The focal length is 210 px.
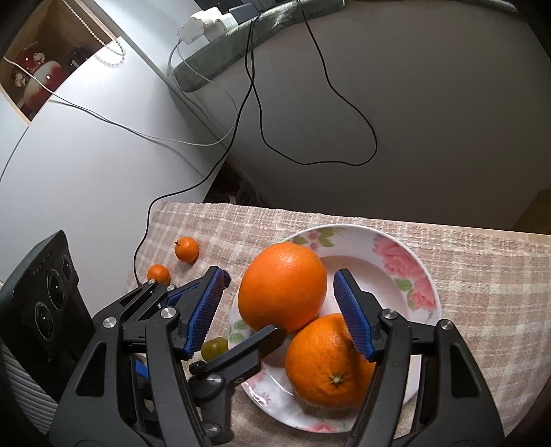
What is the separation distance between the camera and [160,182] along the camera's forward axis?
467mm

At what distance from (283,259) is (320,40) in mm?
341

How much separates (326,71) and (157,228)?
448mm

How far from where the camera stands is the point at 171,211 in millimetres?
393

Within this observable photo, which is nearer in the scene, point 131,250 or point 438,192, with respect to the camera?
point 131,250

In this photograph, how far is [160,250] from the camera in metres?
0.352

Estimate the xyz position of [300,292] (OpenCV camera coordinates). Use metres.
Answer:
(0.015, 0.048, 0.130)

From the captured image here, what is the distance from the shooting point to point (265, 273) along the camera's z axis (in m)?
0.134

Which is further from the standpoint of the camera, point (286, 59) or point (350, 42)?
point (286, 59)

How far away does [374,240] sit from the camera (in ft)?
0.519

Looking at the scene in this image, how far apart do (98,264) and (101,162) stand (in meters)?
0.223

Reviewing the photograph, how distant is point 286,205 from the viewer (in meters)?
0.831

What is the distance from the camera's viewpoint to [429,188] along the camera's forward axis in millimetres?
448

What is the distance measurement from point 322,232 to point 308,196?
551mm

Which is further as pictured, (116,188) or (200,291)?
(116,188)

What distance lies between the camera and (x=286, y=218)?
0.254 metres

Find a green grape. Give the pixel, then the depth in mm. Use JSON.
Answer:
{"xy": [214, 348], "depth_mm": 180}

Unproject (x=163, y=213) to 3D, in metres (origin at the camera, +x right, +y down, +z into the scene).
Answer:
(-0.243, -0.009, 0.408)

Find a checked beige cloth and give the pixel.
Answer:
(482, 275)
